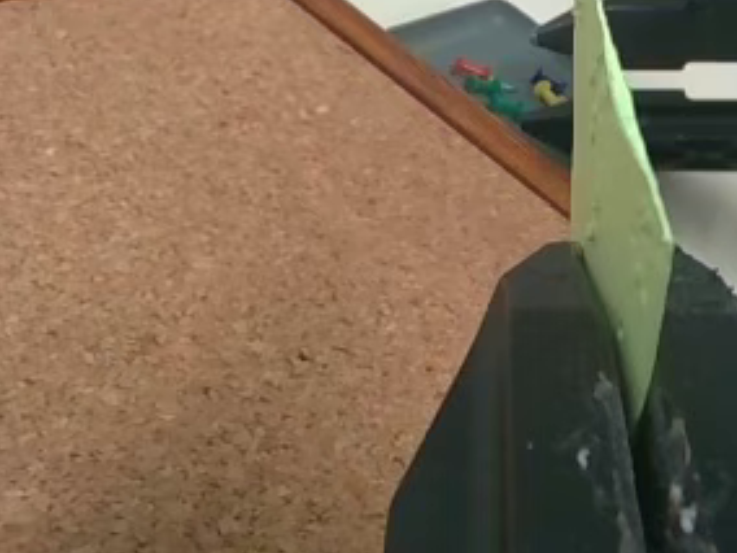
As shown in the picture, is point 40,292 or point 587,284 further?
point 40,292

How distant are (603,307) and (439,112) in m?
0.223

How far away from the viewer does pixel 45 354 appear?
177 mm

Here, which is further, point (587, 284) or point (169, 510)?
point (169, 510)

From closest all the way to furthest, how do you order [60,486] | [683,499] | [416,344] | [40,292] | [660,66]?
[683,499] < [60,486] < [40,292] < [416,344] < [660,66]

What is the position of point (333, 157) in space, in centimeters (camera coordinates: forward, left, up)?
(25.6, 0.8, 3.0)

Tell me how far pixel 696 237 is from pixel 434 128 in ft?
0.324

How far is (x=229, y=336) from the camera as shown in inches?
7.78

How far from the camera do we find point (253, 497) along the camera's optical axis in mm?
174

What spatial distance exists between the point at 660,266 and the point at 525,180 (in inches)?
8.55

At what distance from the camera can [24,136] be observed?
0.214 m

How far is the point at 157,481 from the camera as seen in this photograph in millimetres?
169

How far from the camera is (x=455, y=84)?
0.331 metres

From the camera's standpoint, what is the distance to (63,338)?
0.182 metres

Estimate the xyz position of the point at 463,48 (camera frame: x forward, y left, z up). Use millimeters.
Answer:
(348, -33, 80)

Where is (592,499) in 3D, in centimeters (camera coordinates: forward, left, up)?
(6.0, -1.3, -1.3)

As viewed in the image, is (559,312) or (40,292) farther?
(40,292)

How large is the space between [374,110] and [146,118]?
2.77 inches

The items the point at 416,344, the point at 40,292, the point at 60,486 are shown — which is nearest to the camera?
the point at 60,486

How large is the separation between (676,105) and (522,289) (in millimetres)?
240

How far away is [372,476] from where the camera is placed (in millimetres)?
187

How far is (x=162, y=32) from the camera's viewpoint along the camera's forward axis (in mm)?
265

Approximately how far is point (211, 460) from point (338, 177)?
0.308 ft
